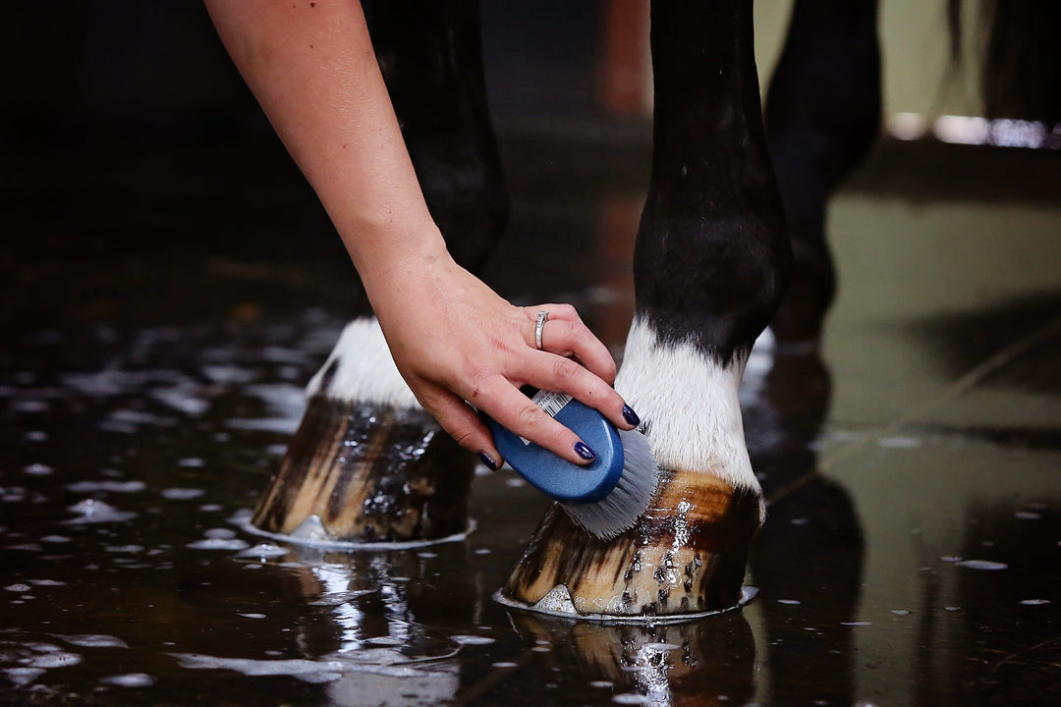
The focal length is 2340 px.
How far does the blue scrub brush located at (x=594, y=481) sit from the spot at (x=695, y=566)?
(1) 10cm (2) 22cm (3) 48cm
(1) 10cm
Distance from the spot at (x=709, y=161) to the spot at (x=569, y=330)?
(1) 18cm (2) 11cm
(1) 18cm
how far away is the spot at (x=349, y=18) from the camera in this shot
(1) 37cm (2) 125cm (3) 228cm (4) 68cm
(2) 125cm
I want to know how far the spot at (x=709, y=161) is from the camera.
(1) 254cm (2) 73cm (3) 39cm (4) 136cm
(4) 136cm
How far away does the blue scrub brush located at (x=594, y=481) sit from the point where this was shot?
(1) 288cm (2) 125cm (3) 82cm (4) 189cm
(2) 125cm
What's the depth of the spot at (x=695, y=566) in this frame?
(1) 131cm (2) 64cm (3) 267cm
(1) 131cm
